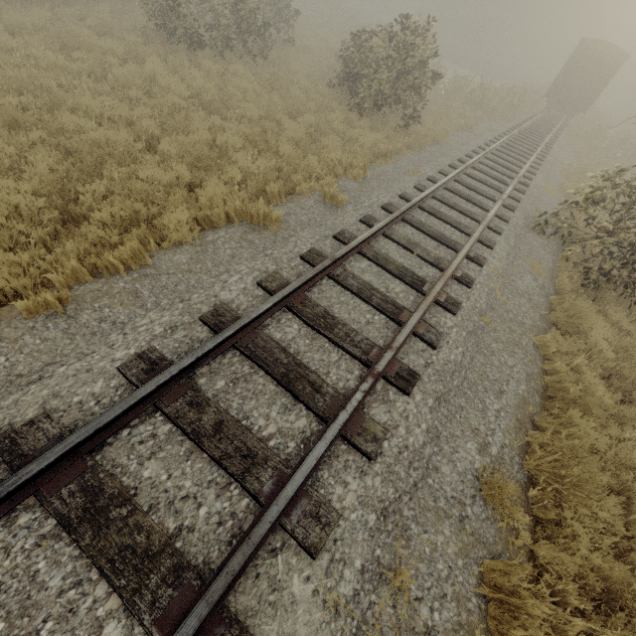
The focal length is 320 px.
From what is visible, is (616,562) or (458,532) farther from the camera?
(616,562)

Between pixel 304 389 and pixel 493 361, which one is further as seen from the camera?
pixel 493 361

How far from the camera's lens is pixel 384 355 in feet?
12.8

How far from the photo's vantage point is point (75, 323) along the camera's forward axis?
11.6 feet

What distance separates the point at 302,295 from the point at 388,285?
159 cm

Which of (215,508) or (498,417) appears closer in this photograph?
(215,508)

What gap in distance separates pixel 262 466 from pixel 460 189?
9382mm

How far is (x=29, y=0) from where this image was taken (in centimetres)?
1240

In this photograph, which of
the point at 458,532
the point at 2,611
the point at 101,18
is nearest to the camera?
the point at 2,611

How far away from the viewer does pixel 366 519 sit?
2861 mm

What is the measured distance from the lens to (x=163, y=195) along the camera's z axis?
6.15 meters

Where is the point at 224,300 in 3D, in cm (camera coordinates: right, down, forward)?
(-121, -22, 411)

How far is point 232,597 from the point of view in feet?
7.49

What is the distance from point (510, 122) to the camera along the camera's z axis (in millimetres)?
19938

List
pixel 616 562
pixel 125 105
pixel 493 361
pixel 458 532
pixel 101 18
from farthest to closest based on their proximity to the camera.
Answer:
pixel 101 18 > pixel 125 105 > pixel 493 361 > pixel 616 562 > pixel 458 532

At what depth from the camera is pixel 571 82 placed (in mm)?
24172

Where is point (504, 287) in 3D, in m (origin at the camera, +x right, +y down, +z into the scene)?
(3.80, -0.62, 6.48)

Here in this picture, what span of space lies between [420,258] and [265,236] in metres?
2.93

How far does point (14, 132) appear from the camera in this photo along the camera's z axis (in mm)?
5961

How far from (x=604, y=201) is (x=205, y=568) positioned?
36.5 ft

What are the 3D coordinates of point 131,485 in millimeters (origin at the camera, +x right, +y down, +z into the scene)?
(-1503, 1350, 2564)

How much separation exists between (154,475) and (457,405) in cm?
353
